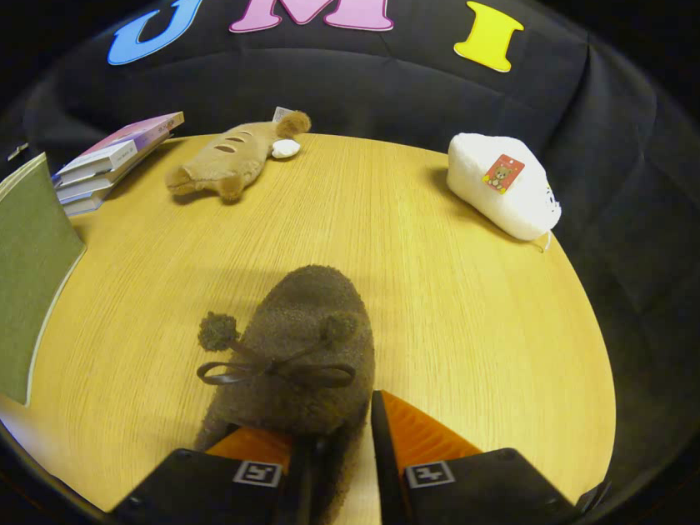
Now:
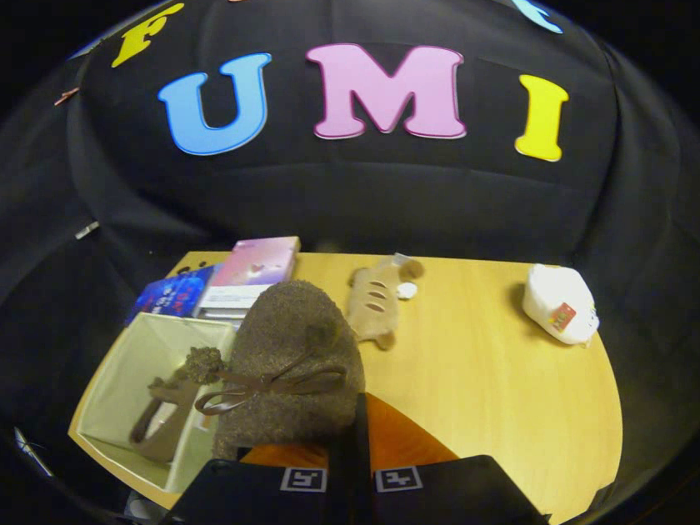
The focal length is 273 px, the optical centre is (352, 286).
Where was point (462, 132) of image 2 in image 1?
[388, 27]
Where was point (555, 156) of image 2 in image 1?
[503, 67]
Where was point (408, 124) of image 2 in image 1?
[328, 17]
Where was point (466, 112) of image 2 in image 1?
[397, 13]
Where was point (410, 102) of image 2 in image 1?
[334, 2]
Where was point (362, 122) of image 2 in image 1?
[279, 17]
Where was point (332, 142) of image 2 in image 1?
[244, 35]
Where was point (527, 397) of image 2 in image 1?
[449, 293]
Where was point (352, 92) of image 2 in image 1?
out of view
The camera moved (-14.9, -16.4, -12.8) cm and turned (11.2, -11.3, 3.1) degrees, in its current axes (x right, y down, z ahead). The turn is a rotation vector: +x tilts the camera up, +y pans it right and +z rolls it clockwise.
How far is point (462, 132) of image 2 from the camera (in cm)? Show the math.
Match in image 1: (388, 27)
Lens distortion: too large to triangulate
Depth: about 50.6 cm
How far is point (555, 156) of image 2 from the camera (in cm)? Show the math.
Match in image 1: (503, 67)
Lens distortion: too large to triangulate
Depth: about 49.4 cm
